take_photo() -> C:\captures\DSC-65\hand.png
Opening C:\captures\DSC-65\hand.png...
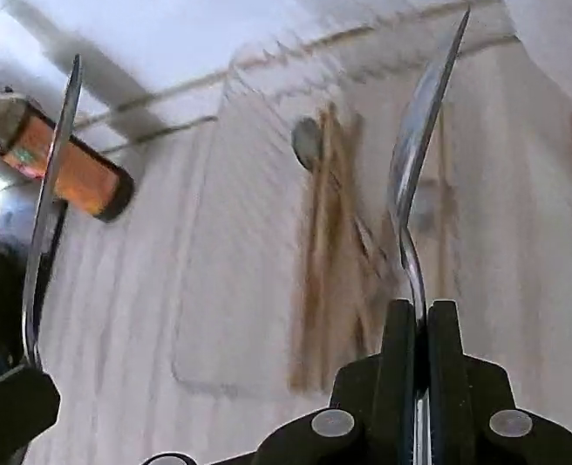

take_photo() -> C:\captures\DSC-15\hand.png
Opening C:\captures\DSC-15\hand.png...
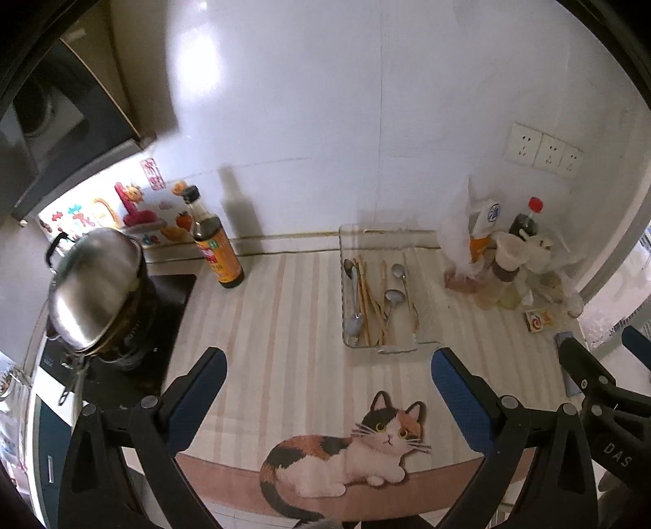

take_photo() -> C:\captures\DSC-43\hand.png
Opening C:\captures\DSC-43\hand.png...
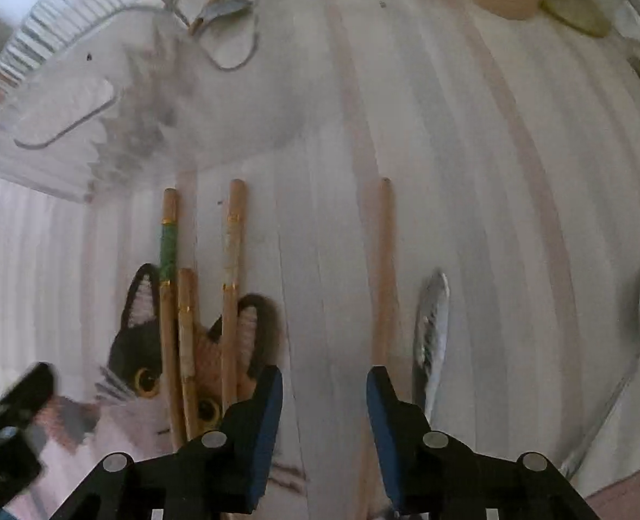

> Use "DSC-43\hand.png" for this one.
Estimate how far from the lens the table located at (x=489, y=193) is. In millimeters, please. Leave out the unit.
123
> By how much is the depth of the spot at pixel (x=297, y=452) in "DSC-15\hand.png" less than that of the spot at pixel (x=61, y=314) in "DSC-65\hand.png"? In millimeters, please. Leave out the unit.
251
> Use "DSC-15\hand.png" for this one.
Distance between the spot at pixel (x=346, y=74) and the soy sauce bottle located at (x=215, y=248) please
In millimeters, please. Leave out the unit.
380
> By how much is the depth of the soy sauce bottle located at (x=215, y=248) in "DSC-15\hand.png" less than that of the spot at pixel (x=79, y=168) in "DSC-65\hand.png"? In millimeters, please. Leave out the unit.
84
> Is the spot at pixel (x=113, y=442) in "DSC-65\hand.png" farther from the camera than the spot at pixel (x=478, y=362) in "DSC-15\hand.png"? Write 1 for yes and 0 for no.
1
